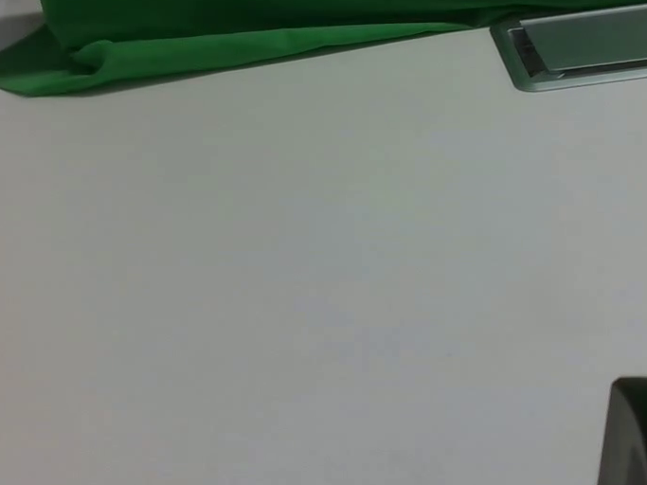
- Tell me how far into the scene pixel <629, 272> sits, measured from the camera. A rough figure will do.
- about 36 centimetres
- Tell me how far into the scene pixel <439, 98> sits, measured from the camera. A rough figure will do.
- about 51 centimetres
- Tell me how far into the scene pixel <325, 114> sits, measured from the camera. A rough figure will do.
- about 51 centimetres
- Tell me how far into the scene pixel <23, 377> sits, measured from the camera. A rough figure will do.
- about 36 centimetres
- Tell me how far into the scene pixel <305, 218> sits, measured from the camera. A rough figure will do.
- about 43 centimetres
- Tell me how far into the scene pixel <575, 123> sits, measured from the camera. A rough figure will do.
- about 46 centimetres
